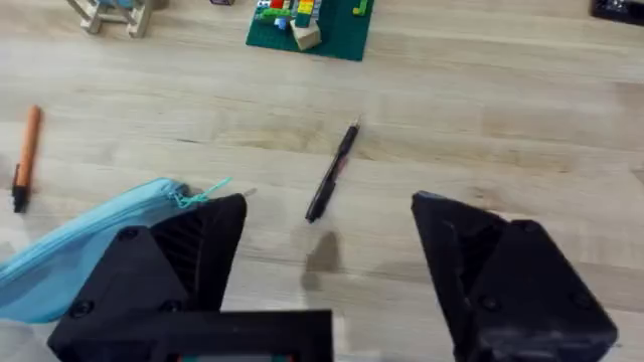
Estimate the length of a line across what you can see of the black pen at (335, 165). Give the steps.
Actual span ≈ 14.1 cm
Edges: (310, 222), (357, 120)
Apparent span = √((357 − 310)² + (222 − 120)²) = 112 px
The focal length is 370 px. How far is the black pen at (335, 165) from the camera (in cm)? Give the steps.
Depth = focal length × actual span / apparent span = 370 × 14.1 / 112 = 46.6 cm
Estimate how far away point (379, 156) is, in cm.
44.9
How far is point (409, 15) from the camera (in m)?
0.502
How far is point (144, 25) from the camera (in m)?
0.517
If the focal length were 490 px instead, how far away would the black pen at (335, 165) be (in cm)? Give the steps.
Depth = focal length × actual span / apparent span = 490 × 14.1 / 112 = 61.7 cm
